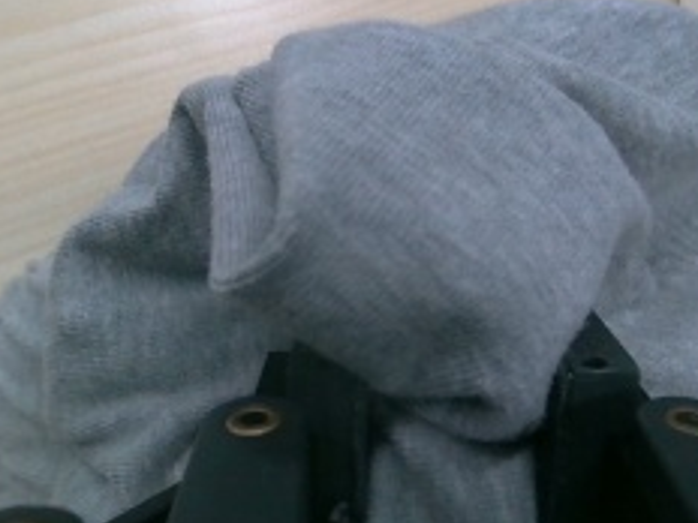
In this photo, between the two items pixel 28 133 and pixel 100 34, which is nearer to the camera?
pixel 28 133

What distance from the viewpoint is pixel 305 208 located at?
0.257ft

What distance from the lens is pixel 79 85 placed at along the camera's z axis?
8.55 inches

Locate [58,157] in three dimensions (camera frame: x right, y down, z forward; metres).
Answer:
(-0.089, -0.032, 0.204)

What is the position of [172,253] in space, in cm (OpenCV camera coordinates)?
(-2.6, -0.1, 9.8)

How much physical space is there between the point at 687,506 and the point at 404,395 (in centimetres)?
3.6

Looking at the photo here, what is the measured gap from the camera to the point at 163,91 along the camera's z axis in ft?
0.722

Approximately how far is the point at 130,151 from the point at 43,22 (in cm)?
6.2

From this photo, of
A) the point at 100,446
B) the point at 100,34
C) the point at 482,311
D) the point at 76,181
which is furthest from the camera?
the point at 100,34

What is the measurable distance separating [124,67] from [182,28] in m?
0.026

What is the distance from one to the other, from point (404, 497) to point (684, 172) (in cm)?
6.6

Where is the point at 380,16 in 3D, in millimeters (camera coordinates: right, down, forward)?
(12, -93, 248)

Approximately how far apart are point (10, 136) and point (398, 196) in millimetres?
171

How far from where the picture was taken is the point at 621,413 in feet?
0.247

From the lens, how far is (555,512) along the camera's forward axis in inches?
3.06

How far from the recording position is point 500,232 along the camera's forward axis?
0.080 m

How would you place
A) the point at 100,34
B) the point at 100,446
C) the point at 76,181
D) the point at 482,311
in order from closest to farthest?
the point at 482,311 < the point at 100,446 < the point at 76,181 < the point at 100,34

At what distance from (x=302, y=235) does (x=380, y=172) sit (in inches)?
0.48

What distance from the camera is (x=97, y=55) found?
22.4 cm

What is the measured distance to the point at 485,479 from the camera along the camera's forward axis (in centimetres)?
8.2

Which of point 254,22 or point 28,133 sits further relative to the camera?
point 254,22

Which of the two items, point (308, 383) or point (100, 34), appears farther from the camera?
point (100, 34)

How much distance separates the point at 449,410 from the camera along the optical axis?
3.27 inches
